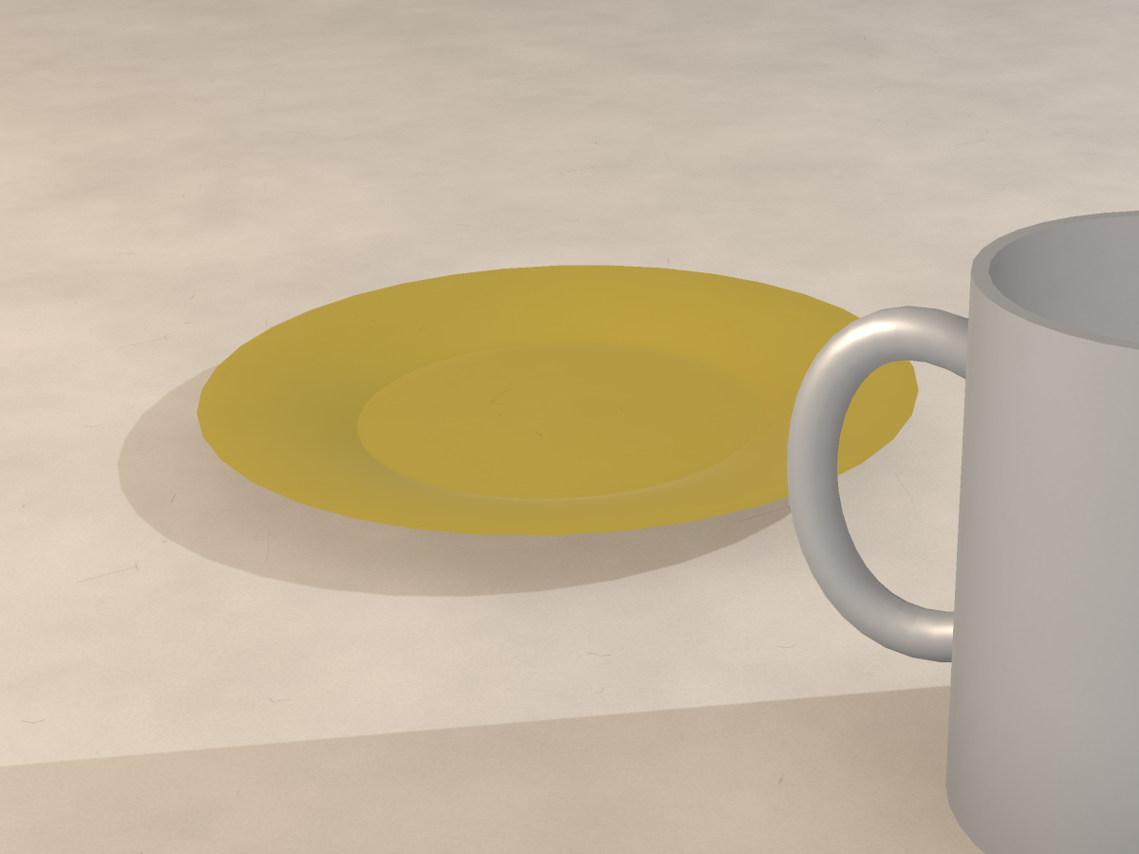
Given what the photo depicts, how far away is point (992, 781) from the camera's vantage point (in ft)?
1.164

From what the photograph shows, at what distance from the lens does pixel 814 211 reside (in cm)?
72.8

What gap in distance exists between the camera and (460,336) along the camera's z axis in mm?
599

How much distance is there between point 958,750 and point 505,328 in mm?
269

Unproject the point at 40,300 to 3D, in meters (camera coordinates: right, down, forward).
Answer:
(-0.176, -0.042, 0.664)

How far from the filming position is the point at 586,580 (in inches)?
18.33

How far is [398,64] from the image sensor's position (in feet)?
3.187

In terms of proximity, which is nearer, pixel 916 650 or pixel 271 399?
pixel 916 650

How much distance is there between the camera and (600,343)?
1.962ft

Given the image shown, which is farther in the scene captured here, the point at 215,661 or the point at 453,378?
the point at 453,378

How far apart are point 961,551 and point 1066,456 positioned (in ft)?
0.137

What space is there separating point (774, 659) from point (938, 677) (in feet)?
0.114

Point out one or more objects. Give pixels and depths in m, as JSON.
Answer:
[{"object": "plate", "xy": [539, 399], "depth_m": 0.558}]

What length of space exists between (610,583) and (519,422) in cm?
9.1

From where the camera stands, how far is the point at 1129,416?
1.017 ft

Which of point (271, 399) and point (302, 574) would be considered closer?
point (302, 574)

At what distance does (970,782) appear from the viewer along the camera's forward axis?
1.189ft

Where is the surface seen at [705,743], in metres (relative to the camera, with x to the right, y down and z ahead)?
(0.027, 0.063, 0.399)
